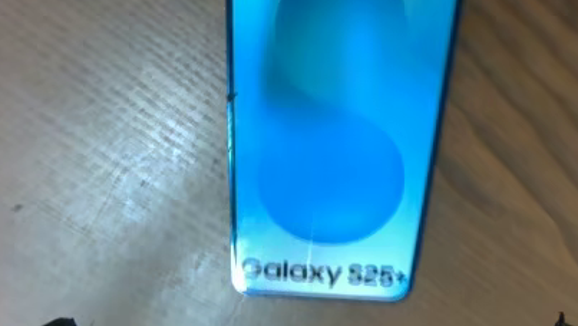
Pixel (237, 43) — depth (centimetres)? 16 centimetres.
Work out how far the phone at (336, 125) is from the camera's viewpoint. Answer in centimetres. 17 centimetres.
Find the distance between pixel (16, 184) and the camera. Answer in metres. 0.19 metres.
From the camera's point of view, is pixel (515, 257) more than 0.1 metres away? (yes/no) Yes.
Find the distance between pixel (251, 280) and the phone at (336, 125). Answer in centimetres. 8 centimetres.
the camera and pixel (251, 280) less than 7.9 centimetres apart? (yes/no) No.
